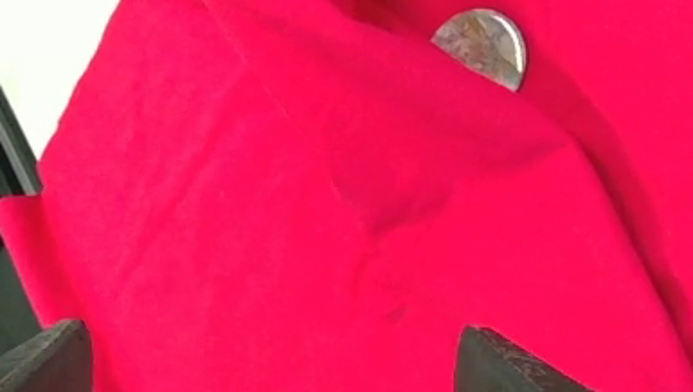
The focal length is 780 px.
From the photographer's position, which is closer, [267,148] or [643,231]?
[643,231]

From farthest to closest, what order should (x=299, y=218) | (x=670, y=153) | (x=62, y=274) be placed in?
(x=62, y=274)
(x=299, y=218)
(x=670, y=153)

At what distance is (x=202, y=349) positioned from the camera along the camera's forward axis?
41.1cm

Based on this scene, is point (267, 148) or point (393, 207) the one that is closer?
point (393, 207)

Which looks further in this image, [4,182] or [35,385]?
[4,182]

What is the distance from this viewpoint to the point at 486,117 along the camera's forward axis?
284mm

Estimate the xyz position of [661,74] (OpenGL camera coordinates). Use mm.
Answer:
(110, 42, -287)

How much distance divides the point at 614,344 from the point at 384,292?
0.107 metres

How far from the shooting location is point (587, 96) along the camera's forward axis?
302 millimetres

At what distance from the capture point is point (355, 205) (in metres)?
0.313

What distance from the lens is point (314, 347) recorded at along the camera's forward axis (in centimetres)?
36.7

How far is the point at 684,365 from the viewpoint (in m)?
0.257

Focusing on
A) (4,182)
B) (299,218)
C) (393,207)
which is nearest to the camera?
(393,207)

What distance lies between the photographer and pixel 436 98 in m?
0.283

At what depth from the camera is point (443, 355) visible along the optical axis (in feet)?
1.074

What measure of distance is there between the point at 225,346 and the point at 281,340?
0.127 ft

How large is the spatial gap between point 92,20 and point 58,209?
12.2 cm

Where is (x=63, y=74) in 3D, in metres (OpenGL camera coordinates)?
(-0.186, 0.080, -0.506)

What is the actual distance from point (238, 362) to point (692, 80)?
0.801 feet

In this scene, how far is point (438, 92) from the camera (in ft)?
0.925

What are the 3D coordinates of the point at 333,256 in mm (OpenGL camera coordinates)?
(-6, -28, -365)

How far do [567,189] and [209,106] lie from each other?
8.22 inches

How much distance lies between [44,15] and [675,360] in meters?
0.444
